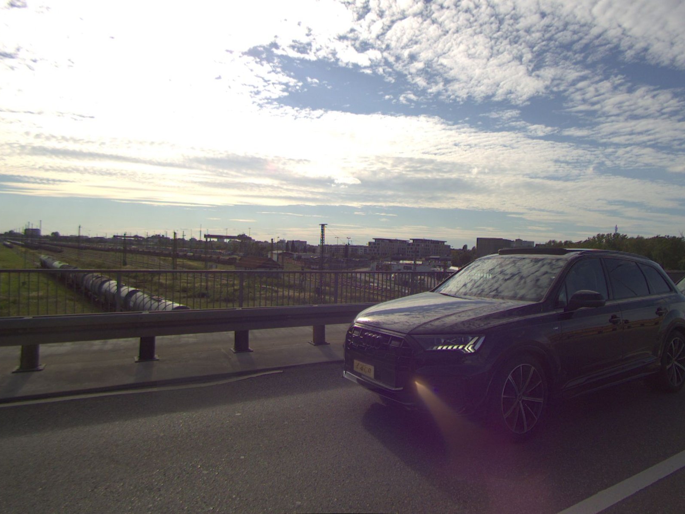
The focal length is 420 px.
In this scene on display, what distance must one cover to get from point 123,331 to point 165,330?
0.49 meters

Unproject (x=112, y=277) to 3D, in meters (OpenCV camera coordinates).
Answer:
(-4.32, 0.38, 7.97)

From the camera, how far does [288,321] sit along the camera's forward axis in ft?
21.6

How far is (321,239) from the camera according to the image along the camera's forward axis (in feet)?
250

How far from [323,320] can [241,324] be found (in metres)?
1.36

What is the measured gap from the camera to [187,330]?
19.0ft

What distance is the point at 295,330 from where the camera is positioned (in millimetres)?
7865

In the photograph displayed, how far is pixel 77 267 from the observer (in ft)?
25.2

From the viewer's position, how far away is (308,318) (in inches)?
266

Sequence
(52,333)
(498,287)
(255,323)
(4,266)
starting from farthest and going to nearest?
1. (4,266)
2. (255,323)
3. (498,287)
4. (52,333)

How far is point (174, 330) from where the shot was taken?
573 centimetres

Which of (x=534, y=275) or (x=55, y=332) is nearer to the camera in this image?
(x=55, y=332)

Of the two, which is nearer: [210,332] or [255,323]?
[255,323]

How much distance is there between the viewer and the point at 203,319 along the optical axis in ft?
19.5

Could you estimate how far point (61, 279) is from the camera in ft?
25.1

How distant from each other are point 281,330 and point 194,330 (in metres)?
2.16

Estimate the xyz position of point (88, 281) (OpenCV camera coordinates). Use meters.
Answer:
(-4.76, 0.43, 7.97)

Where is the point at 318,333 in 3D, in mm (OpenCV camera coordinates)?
(-401, 1243, 7145)

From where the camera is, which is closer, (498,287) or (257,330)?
(498,287)

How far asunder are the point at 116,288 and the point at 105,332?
3087 millimetres

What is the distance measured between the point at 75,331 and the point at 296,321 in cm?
293

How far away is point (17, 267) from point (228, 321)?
420cm

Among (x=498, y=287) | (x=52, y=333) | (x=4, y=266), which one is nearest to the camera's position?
(x=52, y=333)
